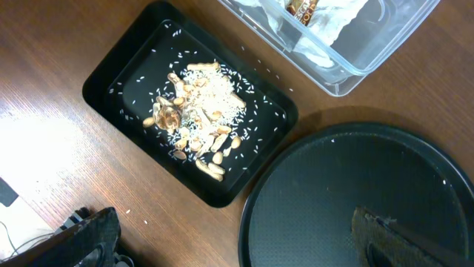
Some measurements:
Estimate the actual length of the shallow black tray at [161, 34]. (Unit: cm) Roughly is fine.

28 cm

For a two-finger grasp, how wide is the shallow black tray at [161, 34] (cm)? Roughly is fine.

20 cm

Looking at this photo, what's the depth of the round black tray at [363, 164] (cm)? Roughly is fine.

37 cm

